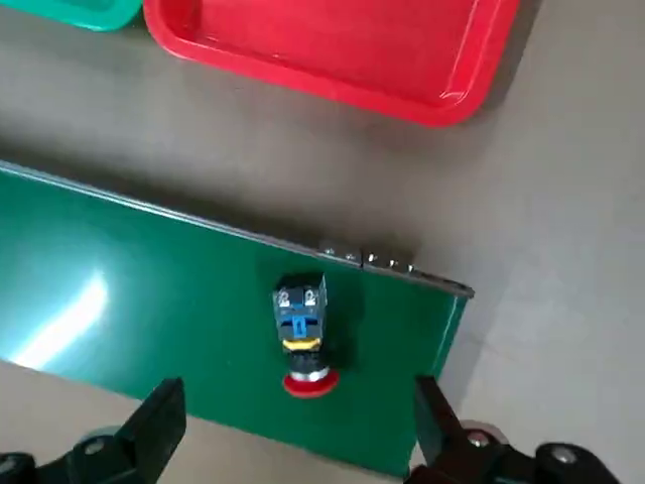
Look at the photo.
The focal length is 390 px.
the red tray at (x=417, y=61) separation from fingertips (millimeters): 261
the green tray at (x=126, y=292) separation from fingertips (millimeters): 193
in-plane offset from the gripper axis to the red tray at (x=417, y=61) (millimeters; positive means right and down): 82, -180
